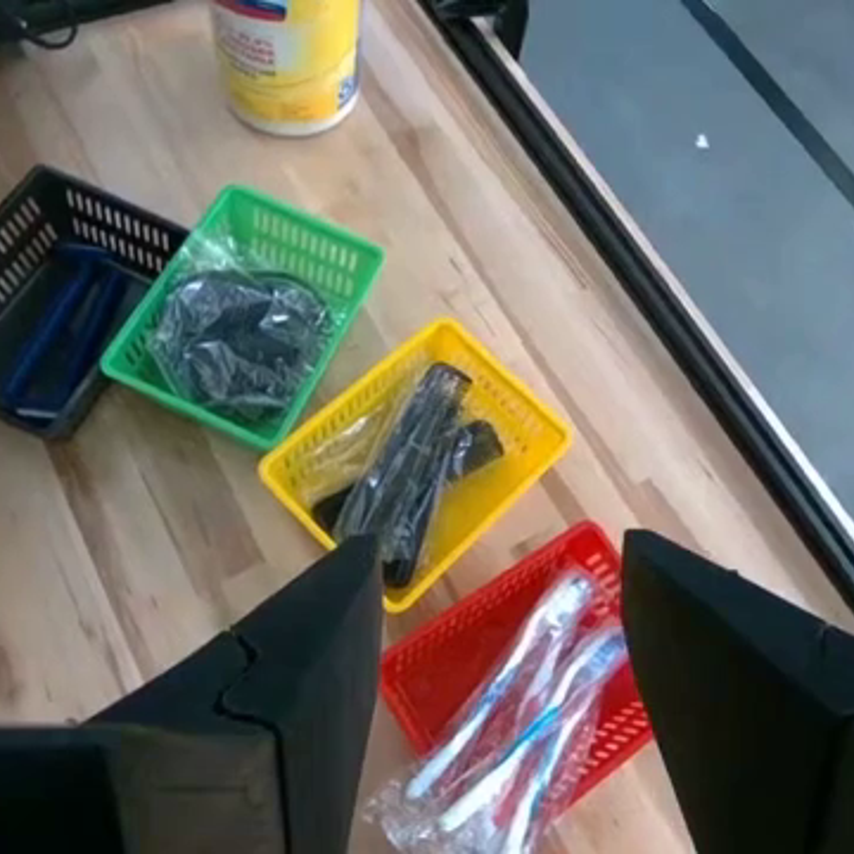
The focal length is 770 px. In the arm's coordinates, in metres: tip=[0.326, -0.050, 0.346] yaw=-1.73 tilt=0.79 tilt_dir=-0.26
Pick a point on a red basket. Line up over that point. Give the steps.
Red basket: pixel (437, 663)
Going straight down, the gripper lands at: (398, 716)
Offset right in the image ~ 0.024 m
Offset up in the image ~ 0.033 m
Image right, in the arm's axes = (cos(yaw), sin(yaw)) = (cos(-1.73), sin(-1.73)) = (-0.159, -0.987)
Image up, in the arm's axes = (-sin(yaw), cos(yaw)) = (0.987, -0.159)
Move = offset right * image right + offset up * image up = 0.024 * (-0.159, -0.987) + 0.033 * (0.987, -0.159) = (0.029, -0.029) m
New position = tip + move = (0.326, -0.050) + (0.029, -0.029) = (0.355, -0.079) m
Distance to move = sqrt(0.029**2 + (-0.029)**2) = 0.041 m
Already lined up (within 0.02 m)? 0.041 >= 0.02, so no
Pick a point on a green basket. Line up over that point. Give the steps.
Green basket: pixel (311, 250)
Going straight down, the gripper lands at: (398, 716)
Offset right in the image ~ -0.063 m
Offset up in the image ~ 0.288 m
Image right, in the arm's axes = (cos(yaw), sin(yaw)) = (cos(-1.73), sin(-1.73)) = (-0.159, -0.987)
Image up, in the arm's axes = (-sin(yaw), cos(yaw)) = (0.987, -0.159)
Move = offset right * image right + offset up * image up = -0.063 * (-0.159, -0.987) + 0.288 * (0.987, -0.159) = (0.294, 0.016) m
New position = tip + move = (0.326, -0.050) + (0.294, 0.016) = (0.620, -0.034) m
Distance to move = sqrt(0.294**2 + 0.016**2) = 0.294 m
Already lined up (within 0.02 m)? 0.294 >= 0.02, so no
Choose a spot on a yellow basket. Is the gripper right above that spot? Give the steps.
Yellow basket: pixel (501, 402)
Going straight down, the gripper lands at: (398, 716)
Offset right in the image ~ 0.060 m
Offset up in the image ~ 0.186 m
Image right, in the arm's axes = (cos(yaw), sin(yaw)) = (cos(-1.73), sin(-1.73)) = (-0.159, -0.987)
Image up, in the arm's axes = (-sin(yaw), cos(yaw)) = (0.987, -0.159)
Move = offset right * image right + offset up * image up = 0.060 * (-0.159, -0.987) + 0.186 * (0.987, -0.159) = (0.174, -0.089) m
New position = tip + move = (0.326, -0.050) + (0.174, -0.089) = (0.500, -0.139) m
Distance to move = sqrt(0.174**2 + (-0.089)**2) = 0.195 m
Lined up (within 0.02 m)? 0.195 >= 0.02, so no
